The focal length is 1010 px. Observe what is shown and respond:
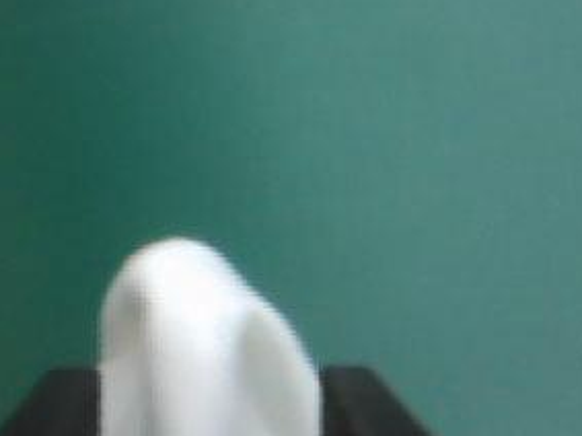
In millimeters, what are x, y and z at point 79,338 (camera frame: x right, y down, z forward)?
(-61, 35, 293)

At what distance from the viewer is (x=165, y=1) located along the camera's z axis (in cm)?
34.9

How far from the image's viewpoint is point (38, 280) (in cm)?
30.3

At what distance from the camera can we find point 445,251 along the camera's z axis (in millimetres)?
294

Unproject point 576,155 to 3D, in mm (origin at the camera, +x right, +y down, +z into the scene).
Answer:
(83, -19, 305)

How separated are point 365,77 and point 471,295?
0.081 m

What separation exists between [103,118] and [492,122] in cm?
12.3

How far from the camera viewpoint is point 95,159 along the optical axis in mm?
322

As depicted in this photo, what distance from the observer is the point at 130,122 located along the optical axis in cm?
32.7

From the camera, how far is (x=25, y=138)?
0.328 metres

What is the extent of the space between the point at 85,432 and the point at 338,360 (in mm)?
181

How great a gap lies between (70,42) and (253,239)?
10.3 cm

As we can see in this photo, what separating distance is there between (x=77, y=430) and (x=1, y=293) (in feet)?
0.693

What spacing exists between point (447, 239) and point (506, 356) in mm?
37

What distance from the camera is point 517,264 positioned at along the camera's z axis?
0.291 m

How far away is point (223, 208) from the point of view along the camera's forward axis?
309 mm

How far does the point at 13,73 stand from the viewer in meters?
0.342

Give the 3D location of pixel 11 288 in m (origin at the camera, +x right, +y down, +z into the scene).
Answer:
(-0.084, 0.022, 0.303)
